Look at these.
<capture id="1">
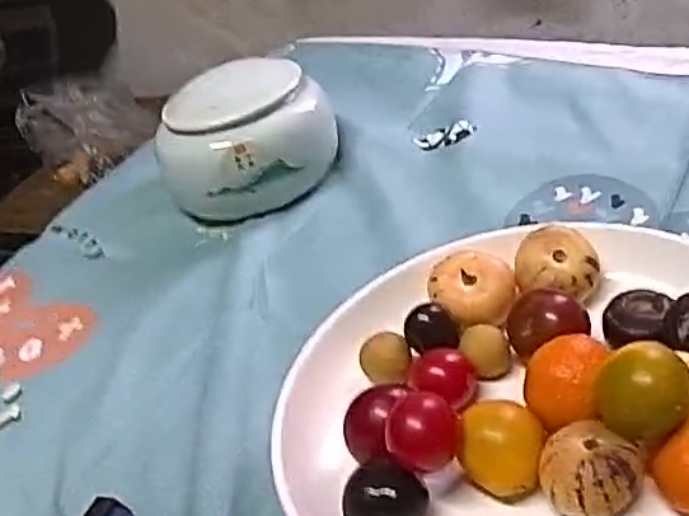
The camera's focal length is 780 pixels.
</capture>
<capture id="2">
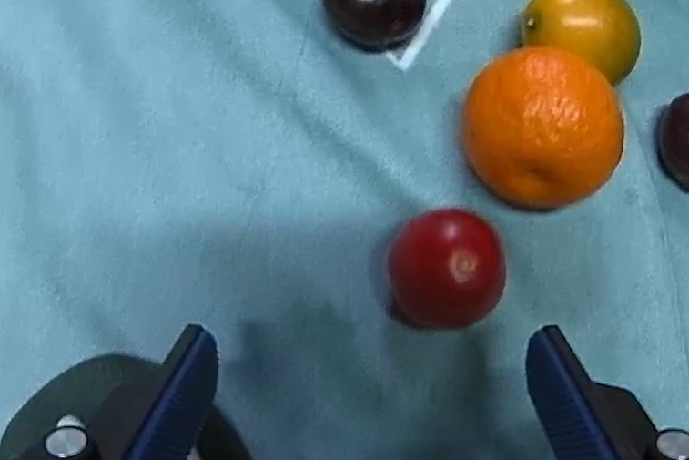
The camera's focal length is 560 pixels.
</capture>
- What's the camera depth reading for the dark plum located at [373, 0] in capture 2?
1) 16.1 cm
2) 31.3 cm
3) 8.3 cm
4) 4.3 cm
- 1) 16.1 cm
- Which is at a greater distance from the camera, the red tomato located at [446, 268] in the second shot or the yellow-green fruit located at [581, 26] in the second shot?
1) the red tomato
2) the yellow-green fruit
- 2) the yellow-green fruit
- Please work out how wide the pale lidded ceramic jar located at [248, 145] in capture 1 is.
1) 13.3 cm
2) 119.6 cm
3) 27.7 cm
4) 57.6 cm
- 1) 13.3 cm
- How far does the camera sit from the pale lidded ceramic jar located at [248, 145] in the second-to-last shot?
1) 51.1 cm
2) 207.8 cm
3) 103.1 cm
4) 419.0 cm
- 1) 51.1 cm
